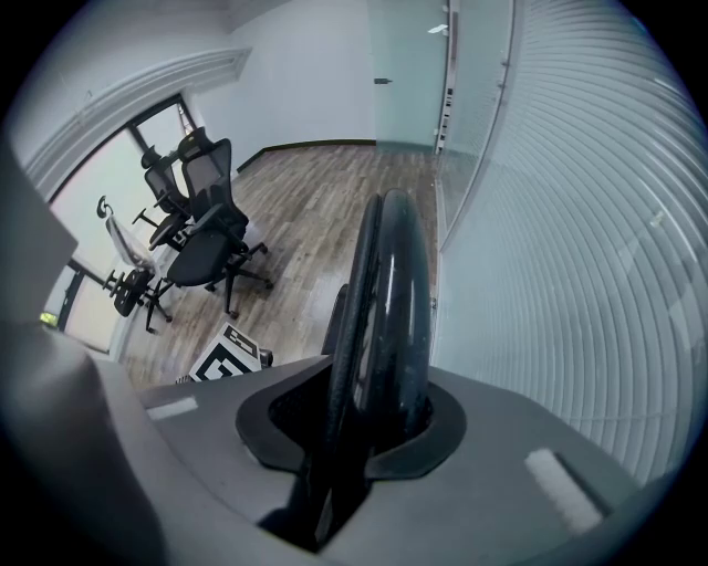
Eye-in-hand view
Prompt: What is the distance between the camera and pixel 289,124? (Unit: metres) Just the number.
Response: 1.96

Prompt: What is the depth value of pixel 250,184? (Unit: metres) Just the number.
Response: 1.91

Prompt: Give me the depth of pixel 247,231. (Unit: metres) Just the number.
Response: 1.43

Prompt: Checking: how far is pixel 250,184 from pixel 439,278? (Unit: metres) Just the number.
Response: 2.51

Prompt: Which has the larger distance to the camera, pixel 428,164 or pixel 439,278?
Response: pixel 428,164

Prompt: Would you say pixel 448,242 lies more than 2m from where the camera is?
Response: No.

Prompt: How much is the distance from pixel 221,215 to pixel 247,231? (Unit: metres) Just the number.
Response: 0.64

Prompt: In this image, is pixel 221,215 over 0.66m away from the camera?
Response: Yes.

